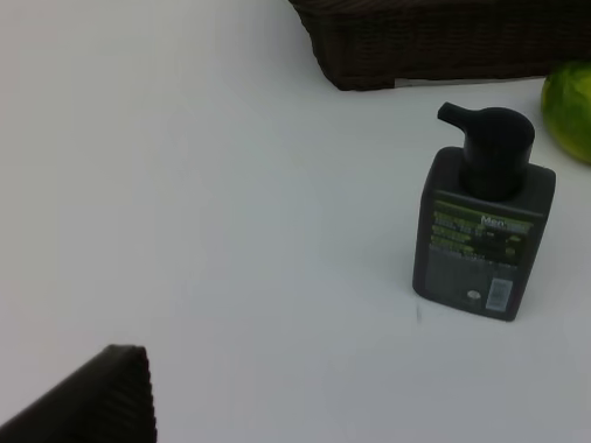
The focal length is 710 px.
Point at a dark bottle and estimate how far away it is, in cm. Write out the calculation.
Location: (487, 201)
Edge pixels: (421, 198), (545, 222)
Size in pixels = √((545 - 421)² + (222 - 198)²) = 126 px
Real size ≈ 6.1 cm
Depth = focal length · real size / size in pixels = 710 · 6.1 / 126 = 34.4 cm
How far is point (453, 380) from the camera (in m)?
0.389
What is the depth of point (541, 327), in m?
0.411
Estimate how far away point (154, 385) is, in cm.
38.5
